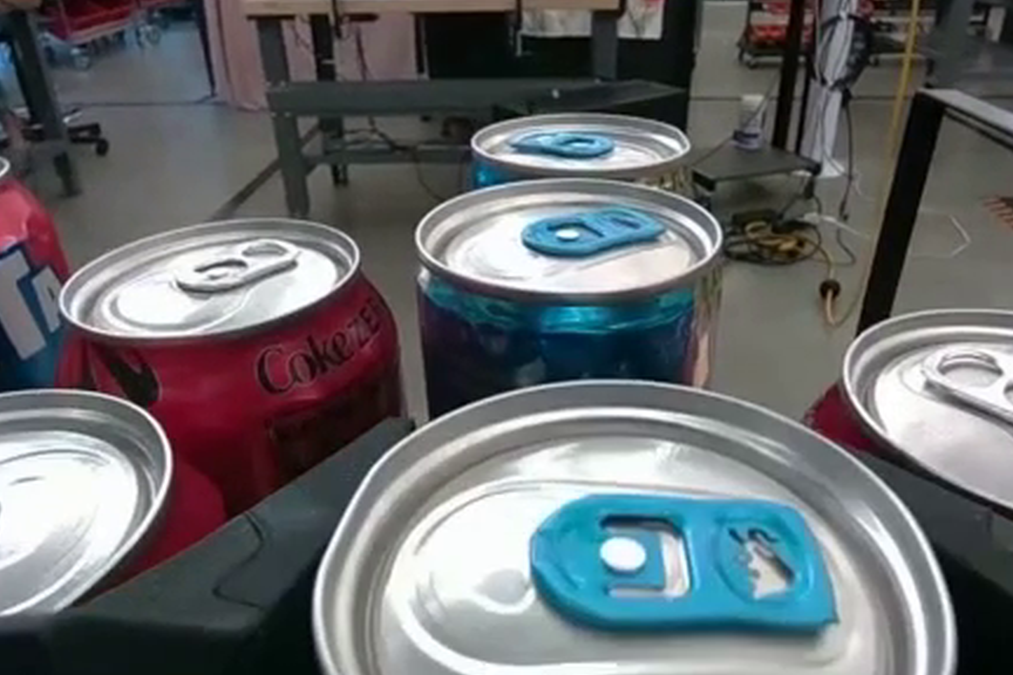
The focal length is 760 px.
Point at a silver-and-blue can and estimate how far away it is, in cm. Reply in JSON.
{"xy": [592, 146], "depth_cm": 17.7}
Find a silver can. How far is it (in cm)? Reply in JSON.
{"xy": [631, 580], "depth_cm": 5.9}
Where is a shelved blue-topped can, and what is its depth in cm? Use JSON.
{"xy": [570, 263], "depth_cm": 12.0}
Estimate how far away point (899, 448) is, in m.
0.097
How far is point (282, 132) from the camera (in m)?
2.611
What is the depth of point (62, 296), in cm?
13.3
